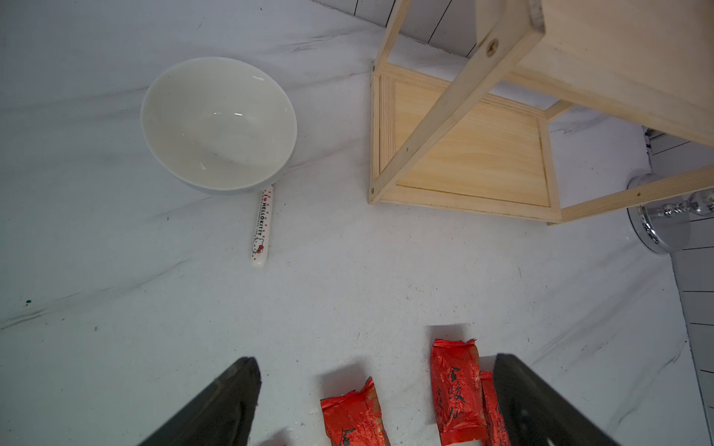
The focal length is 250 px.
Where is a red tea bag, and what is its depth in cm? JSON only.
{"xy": [350, 412], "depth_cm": 23.6}
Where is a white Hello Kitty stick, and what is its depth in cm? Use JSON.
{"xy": [259, 256], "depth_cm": 25.2}
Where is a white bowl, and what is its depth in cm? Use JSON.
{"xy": [219, 124], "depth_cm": 26.1}
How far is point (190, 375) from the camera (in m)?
0.224
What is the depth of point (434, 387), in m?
0.283
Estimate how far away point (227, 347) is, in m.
0.236
